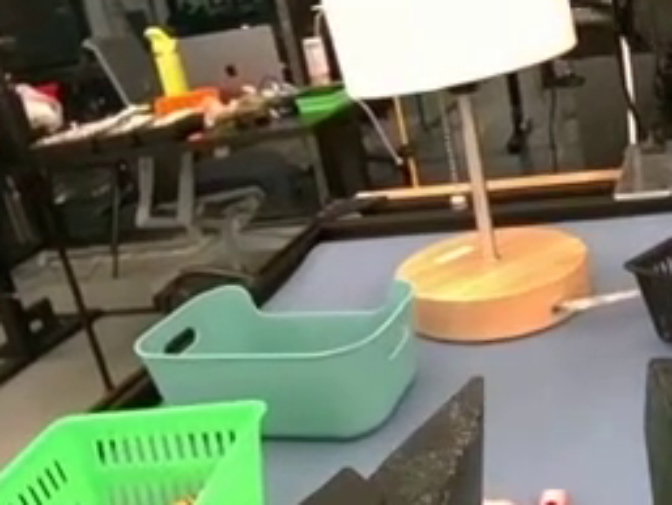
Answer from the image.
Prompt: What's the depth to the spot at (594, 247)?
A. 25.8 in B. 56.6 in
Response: A.

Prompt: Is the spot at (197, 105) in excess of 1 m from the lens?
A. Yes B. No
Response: A.

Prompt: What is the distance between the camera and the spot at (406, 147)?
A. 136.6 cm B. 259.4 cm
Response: B.

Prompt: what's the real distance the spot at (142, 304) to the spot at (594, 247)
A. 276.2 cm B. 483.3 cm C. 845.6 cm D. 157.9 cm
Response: A.

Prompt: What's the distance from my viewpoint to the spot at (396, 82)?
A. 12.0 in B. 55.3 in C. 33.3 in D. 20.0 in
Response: D.

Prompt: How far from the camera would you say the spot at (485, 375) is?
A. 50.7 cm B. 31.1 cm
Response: A.

